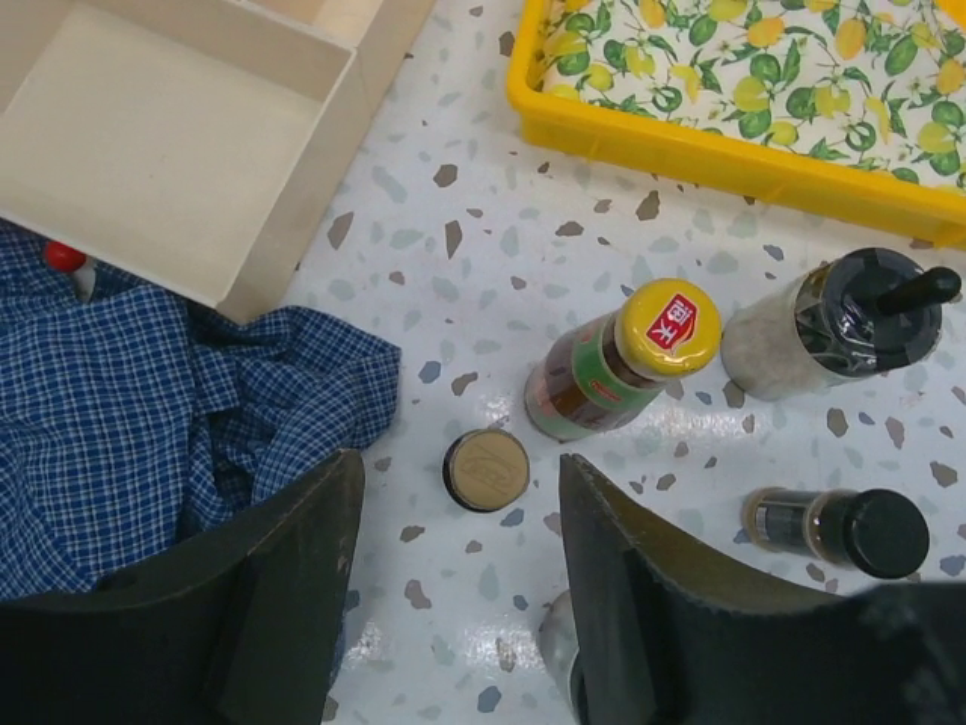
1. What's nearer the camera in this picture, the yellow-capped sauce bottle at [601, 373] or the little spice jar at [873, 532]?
The yellow-capped sauce bottle is nearer.
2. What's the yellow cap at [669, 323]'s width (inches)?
About 1.3 inches.
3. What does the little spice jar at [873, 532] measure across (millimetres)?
Roughly 35 millimetres.
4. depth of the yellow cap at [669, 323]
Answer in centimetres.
18.9 centimetres or so.
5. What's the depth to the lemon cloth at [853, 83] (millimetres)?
The lemon cloth at [853, 83] sits about 382 millimetres away.
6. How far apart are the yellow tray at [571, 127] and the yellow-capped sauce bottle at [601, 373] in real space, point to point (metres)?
Roughly 0.198 metres.
